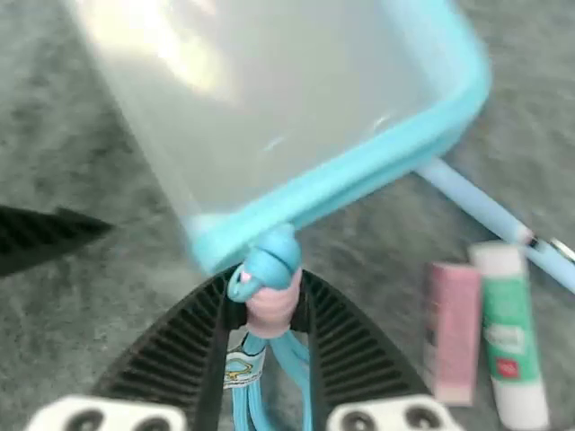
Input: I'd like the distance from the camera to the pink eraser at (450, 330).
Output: Roughly 17.0 centimeters.
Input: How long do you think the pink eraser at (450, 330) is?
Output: Roughly 5.9 centimeters.
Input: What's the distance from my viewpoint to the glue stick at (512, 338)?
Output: Roughly 17.1 centimeters.
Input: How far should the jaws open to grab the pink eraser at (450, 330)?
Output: Roughly 1.9 centimeters.
